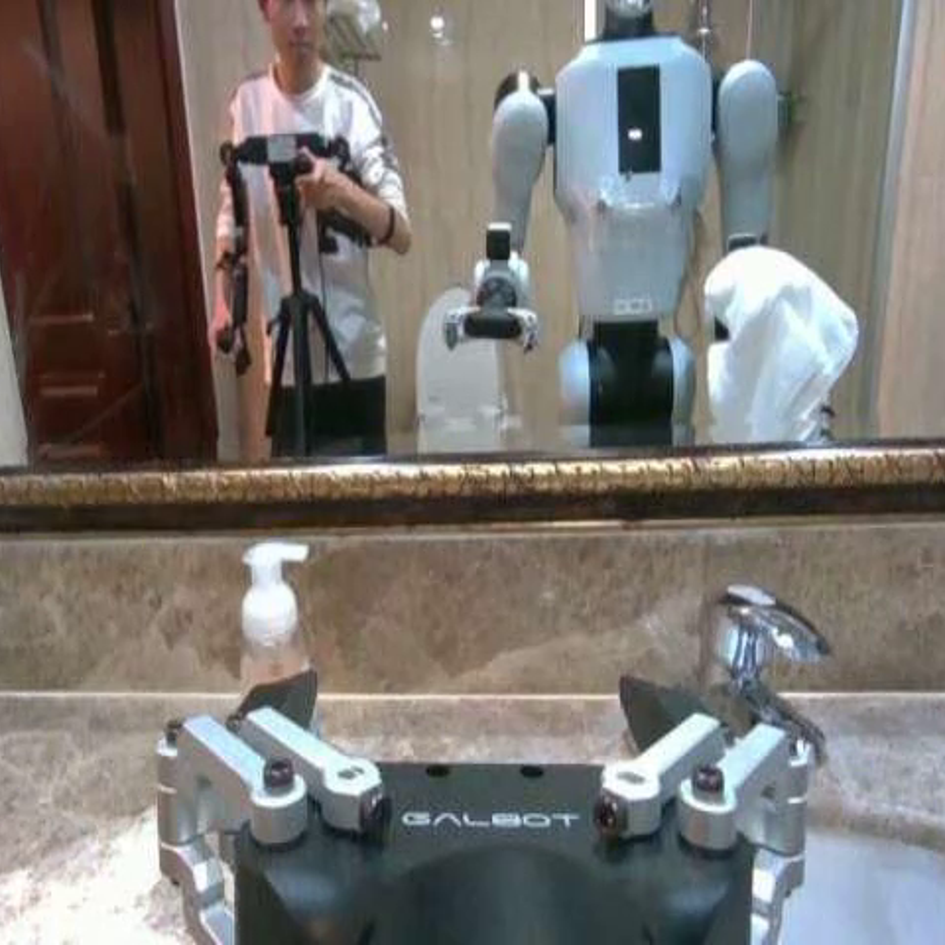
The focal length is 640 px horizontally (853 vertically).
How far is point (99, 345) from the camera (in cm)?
197.8
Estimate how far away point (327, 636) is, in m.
0.620
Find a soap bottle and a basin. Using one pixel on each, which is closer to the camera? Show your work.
Soap bottle: at (274, 648), depth ~ 49.9 cm
Basin: at (873, 890), depth ~ 42.6 cm
Comparison: 42.6 < 49.9
Closer to the camera: basin
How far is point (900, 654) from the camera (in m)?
0.575
